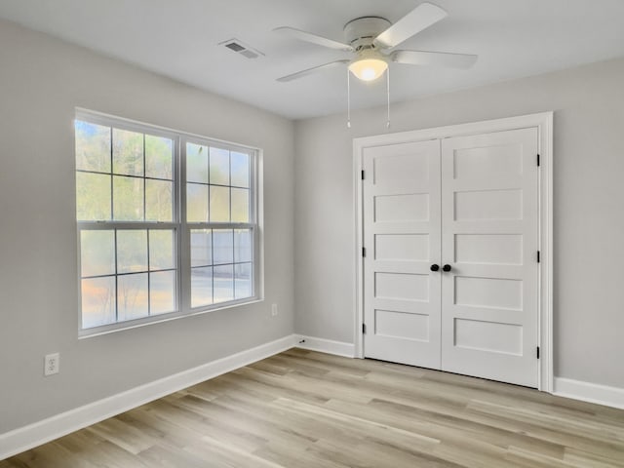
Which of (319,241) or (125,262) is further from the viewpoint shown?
(319,241)

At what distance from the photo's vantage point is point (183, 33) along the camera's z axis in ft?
8.32

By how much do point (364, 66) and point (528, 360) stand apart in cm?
265

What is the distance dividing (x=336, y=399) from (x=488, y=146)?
244cm

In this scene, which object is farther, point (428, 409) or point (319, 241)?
point (319, 241)

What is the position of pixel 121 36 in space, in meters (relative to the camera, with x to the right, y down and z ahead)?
(-1.19, -1.24, 2.57)

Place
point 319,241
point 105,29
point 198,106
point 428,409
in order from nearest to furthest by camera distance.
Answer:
point 105,29 → point 428,409 → point 198,106 → point 319,241

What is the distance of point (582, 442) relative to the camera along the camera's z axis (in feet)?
8.22

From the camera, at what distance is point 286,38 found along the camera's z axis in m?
2.61

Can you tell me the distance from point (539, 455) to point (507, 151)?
2256 millimetres

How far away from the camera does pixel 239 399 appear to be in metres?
3.16

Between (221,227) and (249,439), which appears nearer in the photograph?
(249,439)

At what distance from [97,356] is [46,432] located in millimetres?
509

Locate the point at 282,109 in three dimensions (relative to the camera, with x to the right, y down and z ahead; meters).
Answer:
(-0.30, -1.27, 4.19)

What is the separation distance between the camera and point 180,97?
339 centimetres

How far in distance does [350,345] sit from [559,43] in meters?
3.12

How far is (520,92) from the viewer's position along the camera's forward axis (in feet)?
11.0

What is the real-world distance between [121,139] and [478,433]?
3.19m

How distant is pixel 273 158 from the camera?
436 cm

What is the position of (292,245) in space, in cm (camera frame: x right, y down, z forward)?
(-23, 13, 463)

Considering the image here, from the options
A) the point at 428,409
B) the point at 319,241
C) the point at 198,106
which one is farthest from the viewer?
the point at 319,241

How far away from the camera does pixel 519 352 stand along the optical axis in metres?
3.39

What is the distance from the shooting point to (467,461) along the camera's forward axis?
229 cm
